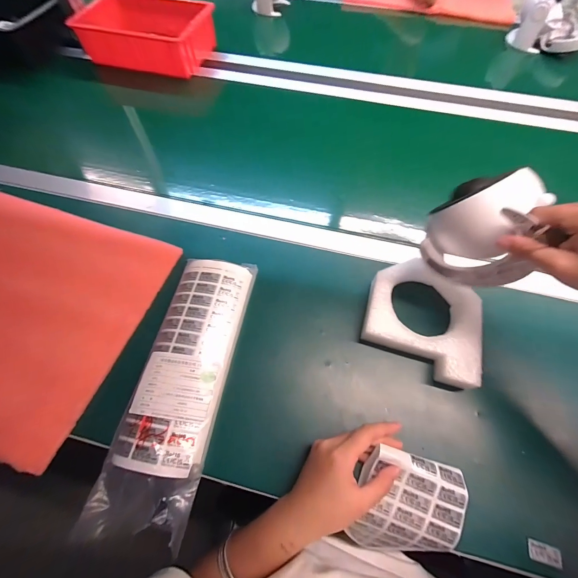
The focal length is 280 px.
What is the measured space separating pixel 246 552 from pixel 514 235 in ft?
1.380

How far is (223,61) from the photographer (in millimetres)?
781

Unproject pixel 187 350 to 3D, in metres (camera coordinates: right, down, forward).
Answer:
(-0.132, 0.080, 0.371)

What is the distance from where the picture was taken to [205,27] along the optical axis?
2.404 ft

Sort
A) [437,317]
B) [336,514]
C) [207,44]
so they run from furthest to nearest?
[207,44] > [437,317] > [336,514]

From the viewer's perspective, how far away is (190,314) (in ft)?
1.293

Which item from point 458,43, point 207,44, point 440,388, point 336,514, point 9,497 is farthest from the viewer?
point 9,497

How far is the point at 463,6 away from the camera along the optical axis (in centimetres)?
85.2

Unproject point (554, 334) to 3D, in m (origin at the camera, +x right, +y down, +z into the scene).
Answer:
(0.374, 0.064, 0.394)

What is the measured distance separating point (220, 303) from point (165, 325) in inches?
3.16

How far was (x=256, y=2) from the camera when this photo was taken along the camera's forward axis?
86.2 centimetres

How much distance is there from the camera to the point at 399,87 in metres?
0.707

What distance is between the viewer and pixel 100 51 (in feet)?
2.340

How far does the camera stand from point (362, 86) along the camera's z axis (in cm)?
73.0

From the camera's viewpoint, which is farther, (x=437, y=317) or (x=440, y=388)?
(x=437, y=317)

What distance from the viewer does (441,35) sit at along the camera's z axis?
0.882m

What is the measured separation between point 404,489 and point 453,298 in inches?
9.92

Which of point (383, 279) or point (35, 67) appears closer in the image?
point (383, 279)

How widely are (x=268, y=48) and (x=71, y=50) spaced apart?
60.3 centimetres

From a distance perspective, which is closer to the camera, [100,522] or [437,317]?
[100,522]

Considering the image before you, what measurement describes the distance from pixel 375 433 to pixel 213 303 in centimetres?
25.9

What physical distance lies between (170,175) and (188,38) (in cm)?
50.3

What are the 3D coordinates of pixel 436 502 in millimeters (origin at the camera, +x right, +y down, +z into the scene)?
(155, 226, 297)
